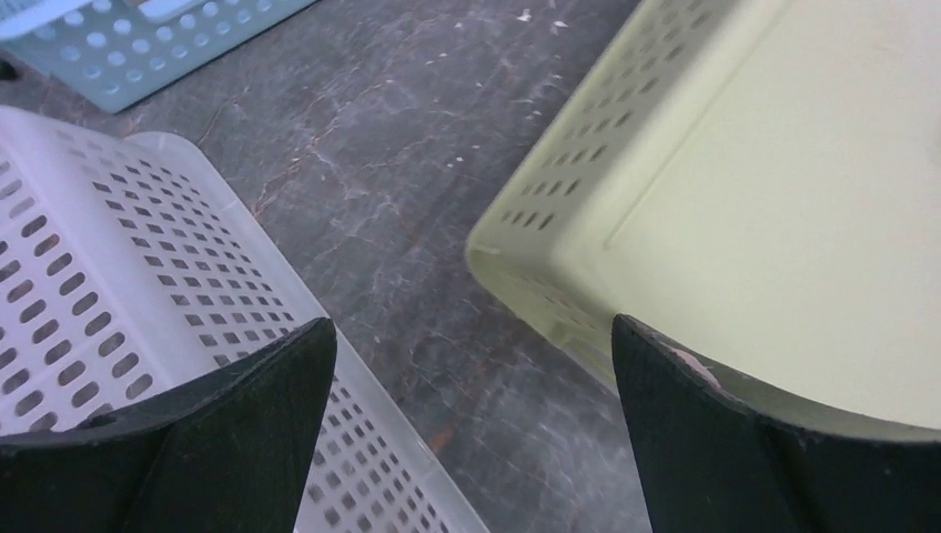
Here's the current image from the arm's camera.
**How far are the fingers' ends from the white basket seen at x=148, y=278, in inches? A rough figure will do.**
5 inches

